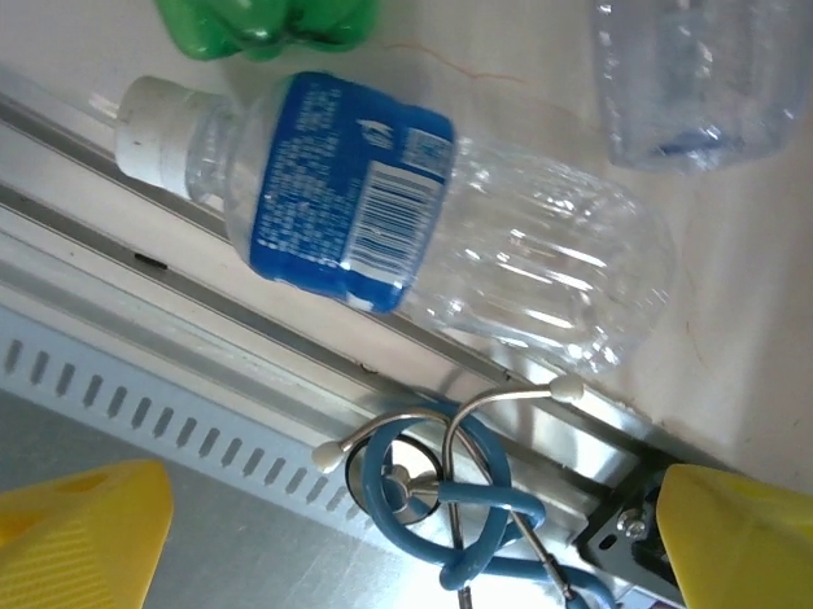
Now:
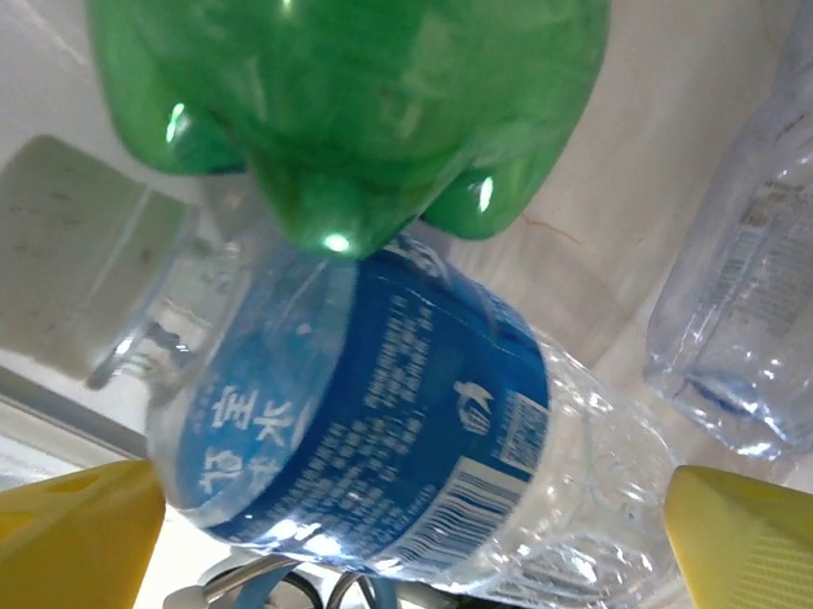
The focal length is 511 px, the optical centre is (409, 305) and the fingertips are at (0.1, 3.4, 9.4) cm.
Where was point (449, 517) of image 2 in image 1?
[380, 206]
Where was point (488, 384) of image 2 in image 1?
[388, 122]
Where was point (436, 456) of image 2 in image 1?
[354, 159]
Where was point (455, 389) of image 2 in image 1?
[358, 122]
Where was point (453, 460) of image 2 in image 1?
[366, 162]
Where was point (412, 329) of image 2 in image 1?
[325, 96]
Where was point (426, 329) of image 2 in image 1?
[335, 96]
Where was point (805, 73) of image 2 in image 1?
out of view
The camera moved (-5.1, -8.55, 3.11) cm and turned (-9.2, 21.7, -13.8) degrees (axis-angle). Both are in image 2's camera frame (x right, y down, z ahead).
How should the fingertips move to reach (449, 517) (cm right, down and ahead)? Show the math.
In image 1: (380, 206)
Lens distortion: small
Corrected for the turn = (380, 206) rotated by (9.2, -21.7, 13.8) degrees = (207, 73)
Disparity in y = 73 - 517 = -444 px
Pixels from centre = 73 - 305 = -232 px
Depth = (focal length · move down - pixels from centre · move ahead) / disparity = (511 · (-8.55) - (-232) · 3.11) / (-444) = (-4369.05 - (-721.52)) / (-444) = -3647.53 / (-444) = 8.2 cm
Right of the camera = (x - centre x) · depth / focal length = (449 - 409) · 8.2 / 511 = 0.6 cm
Down from the camera = (y - centre y) · depth / focal length = (517 - 305) · 8.2 / 511 = 3.4 cm
From the fingertips = (right, down, depth) - fingertips = (0.6, 3.4, 8.2) - (0.1, 3.4, 9.4) = (0.5, 0.0, -1.2) cm
Is that point where the fingertips would close? yes
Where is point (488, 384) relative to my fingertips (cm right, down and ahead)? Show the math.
In image 1: (388, 122)
Lens distortion: small
Corrected for the turn = (388, 122) rotated by (9.2, -21.7, 13.8) degrees = (238, -22)
Disparity in y = -22 - 384 = -406 px
Pixels from centre = -22 - 305 = -327 px
Depth = (focal length · move down - pixels from centre · move ahead) / disparity = (511 · (-8.55) - (-327) · 3.11) / (-406) = (-4369.05 - (-1016.97)) / (-406) = -3352.08 / (-406) = 8.3 cm
Right of the camera = (x - centre x) · depth / focal length = (488 - 409) · 8.3 / 511 = 1.3 cm
Down from the camera = (y - centre y) · depth / focal length = (384 - 305) · 8.3 / 511 = 1.3 cm
From the fingertips = (right, down, depth) - fingertips = (1.3, 1.3, 8.3) - (0.1, 3.4, 9.4) = (1.2, -2.1, -1.1) cm
Is that point where the fingertips would close? no
